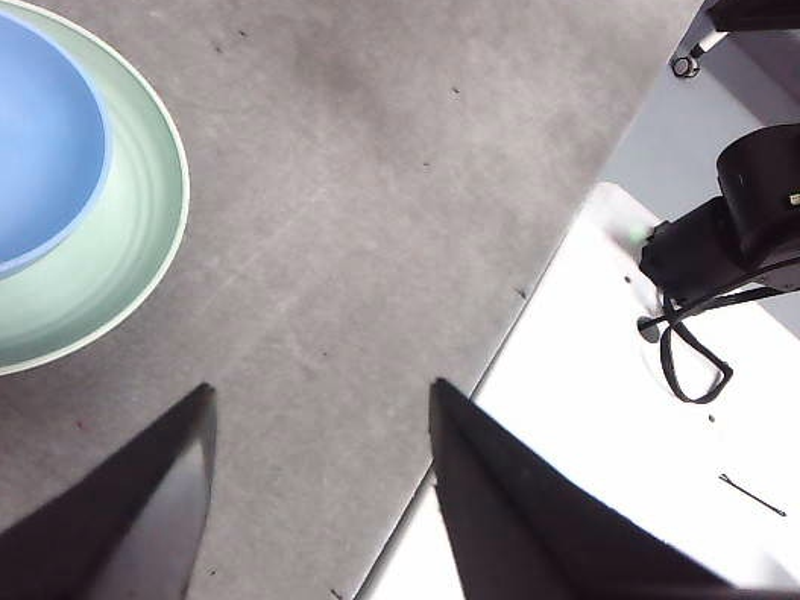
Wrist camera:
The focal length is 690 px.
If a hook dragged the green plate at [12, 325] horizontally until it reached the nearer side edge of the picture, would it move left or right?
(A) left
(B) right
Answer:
A
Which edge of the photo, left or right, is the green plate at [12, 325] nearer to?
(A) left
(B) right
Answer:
A
